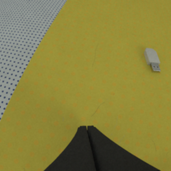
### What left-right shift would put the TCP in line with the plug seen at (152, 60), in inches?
right 3.6 in

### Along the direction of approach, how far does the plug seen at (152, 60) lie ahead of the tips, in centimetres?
~6.1 cm

